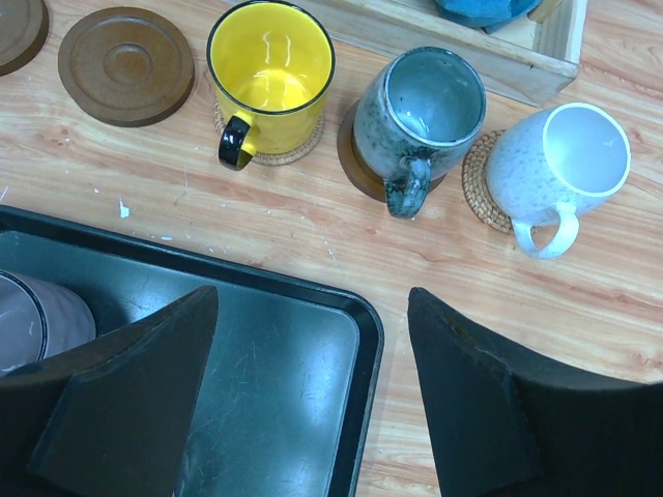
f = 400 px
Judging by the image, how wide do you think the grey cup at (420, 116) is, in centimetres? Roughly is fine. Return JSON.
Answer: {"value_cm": 9}
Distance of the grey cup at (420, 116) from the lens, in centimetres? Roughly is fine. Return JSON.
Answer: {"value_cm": 37}
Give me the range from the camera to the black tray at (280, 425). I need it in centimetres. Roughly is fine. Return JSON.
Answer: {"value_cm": 32}
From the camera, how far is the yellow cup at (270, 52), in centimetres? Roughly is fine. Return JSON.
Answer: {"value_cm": 32}
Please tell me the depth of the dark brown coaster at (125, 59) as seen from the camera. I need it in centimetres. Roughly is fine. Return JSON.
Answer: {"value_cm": 35}
